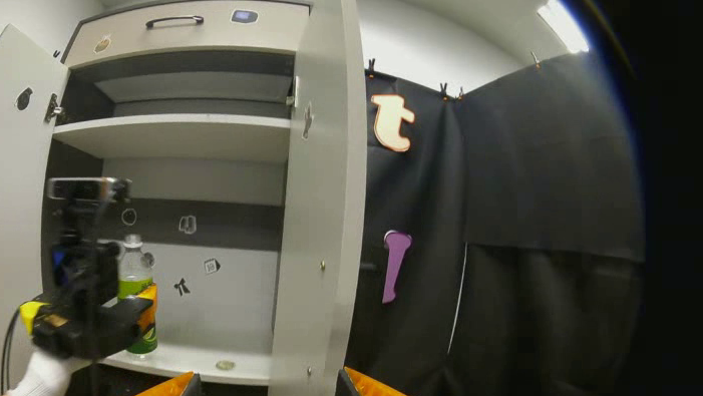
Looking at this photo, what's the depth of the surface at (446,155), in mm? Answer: 1231 millimeters
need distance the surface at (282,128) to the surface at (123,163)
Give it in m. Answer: 0.460 meters
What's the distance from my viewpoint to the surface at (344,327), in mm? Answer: 193 millimeters
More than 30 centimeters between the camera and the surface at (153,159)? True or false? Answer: true
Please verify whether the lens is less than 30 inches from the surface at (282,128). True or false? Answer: true
